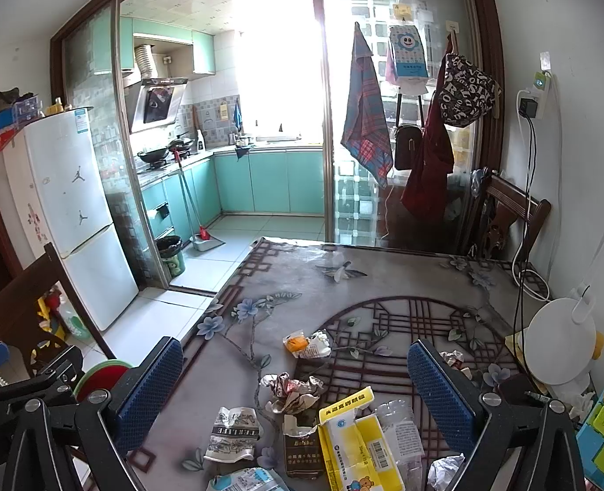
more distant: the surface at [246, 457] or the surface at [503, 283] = The surface at [503, 283]
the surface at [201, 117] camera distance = 305 cm
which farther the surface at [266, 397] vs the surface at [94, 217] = The surface at [94, 217]
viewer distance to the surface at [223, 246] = 240 cm
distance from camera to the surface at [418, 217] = 113 cm
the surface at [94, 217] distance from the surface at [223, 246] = 123 cm
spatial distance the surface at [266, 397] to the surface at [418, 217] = 101 cm
